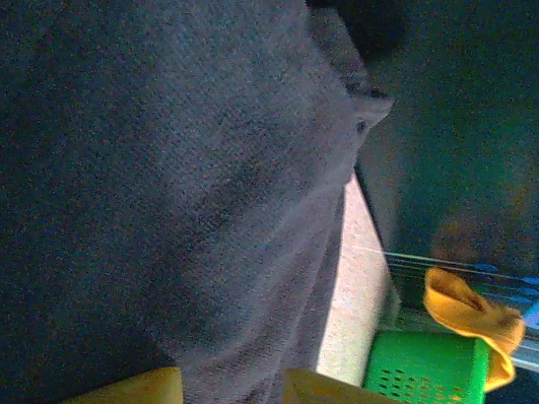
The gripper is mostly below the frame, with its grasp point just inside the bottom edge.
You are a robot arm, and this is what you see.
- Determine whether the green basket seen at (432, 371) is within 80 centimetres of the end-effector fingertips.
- yep
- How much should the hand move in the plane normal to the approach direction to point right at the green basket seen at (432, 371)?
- right by 185 millimetres; down by 195 millimetres
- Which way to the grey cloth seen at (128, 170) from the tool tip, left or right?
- left
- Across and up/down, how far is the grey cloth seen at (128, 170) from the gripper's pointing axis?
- left by 22 millimetres; up by 49 millimetres
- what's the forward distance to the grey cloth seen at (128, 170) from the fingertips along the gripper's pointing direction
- 11 millimetres
